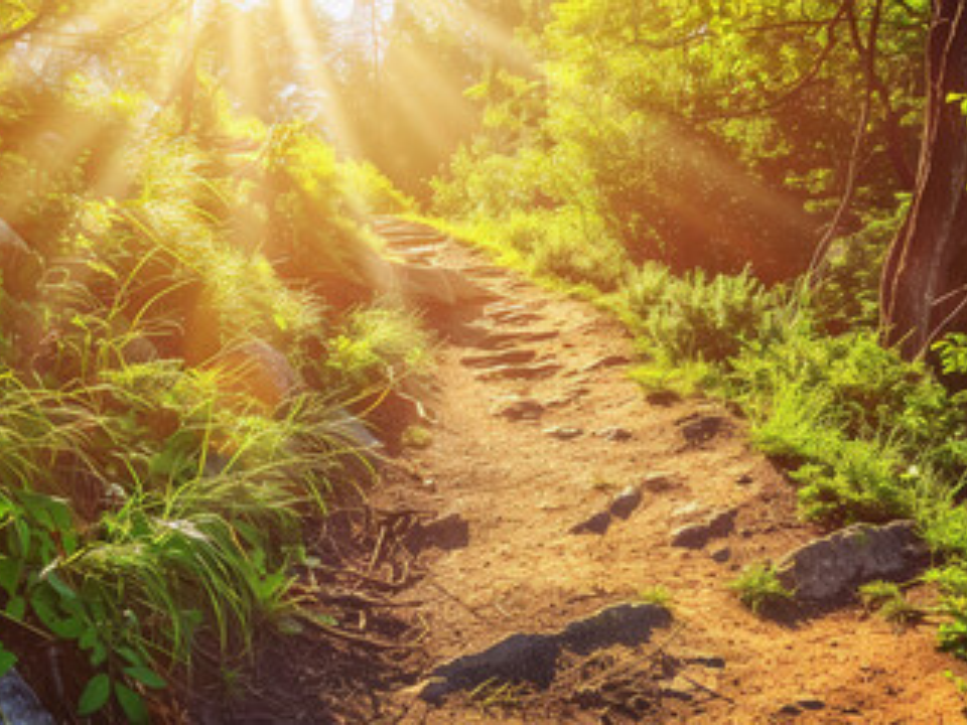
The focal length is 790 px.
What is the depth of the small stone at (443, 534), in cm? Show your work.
Endpoints: (408, 542), (470, 526)
Physical span ≈ 37.0 cm
Apparent span = √((470 − 408)² + (542 − 526)²) = 64 px
Distance = focal length × physical span / apparent span = 790 × 37.0 / 64 = 456.7 cm
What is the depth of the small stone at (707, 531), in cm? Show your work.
Endpoints: (667, 542), (737, 515)
Physical span ≈ 42.2 cm
Apparent span = √((737 − 667)² + (542 − 515)²) = 75 px
Distance = focal length × physical span / apparent span = 790 × 42.2 / 75 = 444.5 cm
